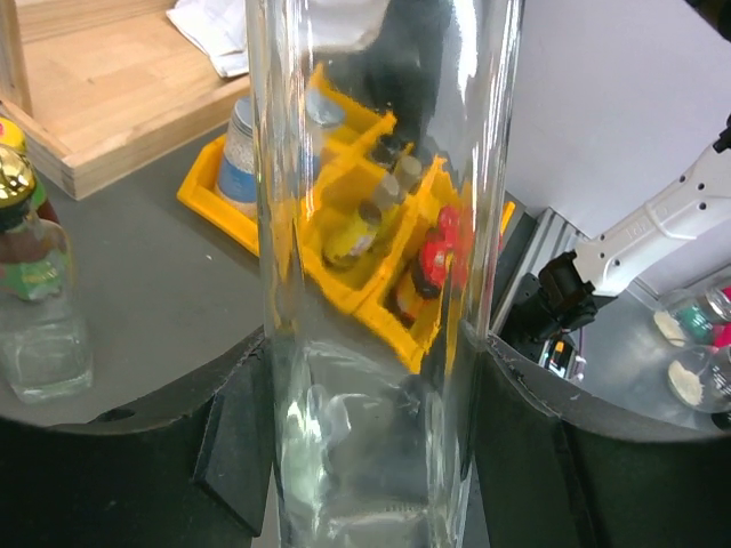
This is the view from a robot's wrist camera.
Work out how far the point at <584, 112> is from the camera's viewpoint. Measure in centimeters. Approx. 74.3 centimeters
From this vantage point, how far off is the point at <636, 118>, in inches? Approx. 28.0 inches
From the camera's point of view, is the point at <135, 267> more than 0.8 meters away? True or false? False
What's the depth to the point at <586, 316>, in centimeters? Approx. 55.1 centimeters
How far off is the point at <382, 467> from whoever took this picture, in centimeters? Approx. 10.9 centimeters
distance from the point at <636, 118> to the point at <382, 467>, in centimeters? Approx. 79.4 centimeters
